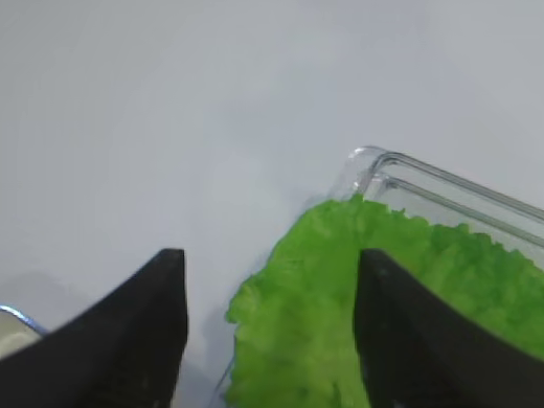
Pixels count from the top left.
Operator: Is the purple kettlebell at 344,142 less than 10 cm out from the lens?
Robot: Purple kettlebell not visible
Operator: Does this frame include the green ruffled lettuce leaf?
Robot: Yes
